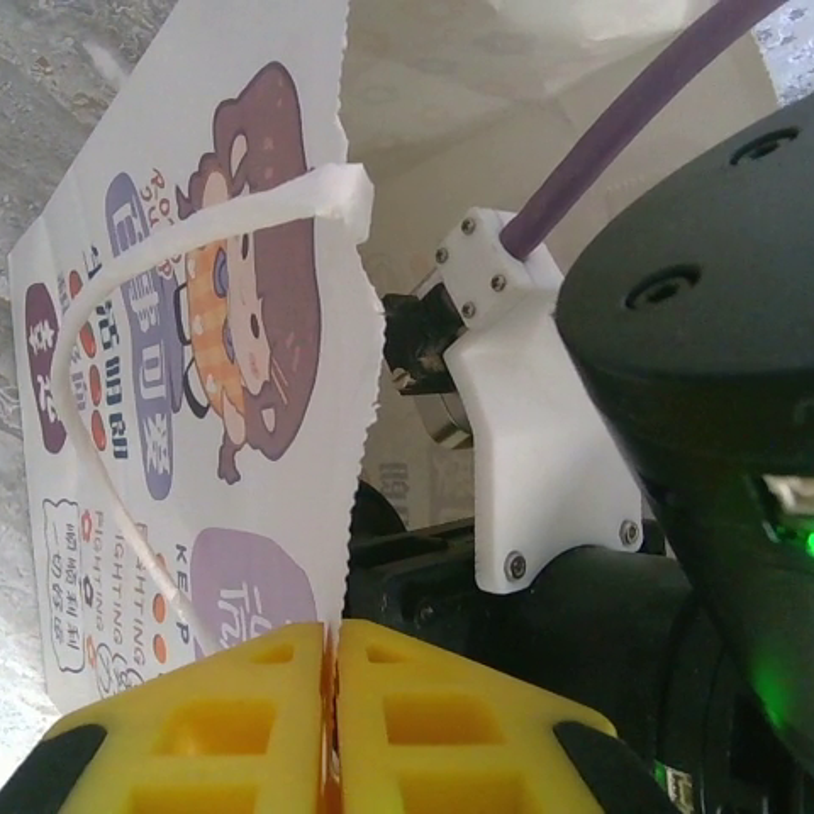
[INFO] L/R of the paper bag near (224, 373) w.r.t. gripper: left
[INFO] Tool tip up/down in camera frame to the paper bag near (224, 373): up
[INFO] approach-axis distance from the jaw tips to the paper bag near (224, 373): 4.5 cm
